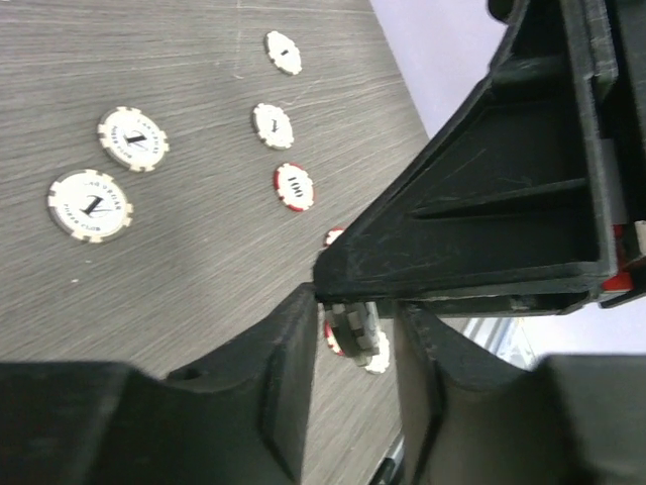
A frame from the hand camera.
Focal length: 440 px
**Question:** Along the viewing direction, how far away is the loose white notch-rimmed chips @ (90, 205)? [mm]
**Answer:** 238 millimeters

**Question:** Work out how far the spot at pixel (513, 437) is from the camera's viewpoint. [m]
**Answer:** 0.033 meters

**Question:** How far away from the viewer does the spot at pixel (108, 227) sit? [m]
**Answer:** 0.241 meters

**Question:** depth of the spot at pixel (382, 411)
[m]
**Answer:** 0.360 meters

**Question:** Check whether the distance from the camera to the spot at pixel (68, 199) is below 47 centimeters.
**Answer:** Yes

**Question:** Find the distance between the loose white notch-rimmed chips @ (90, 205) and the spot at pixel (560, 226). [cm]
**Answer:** 22.4 centimeters

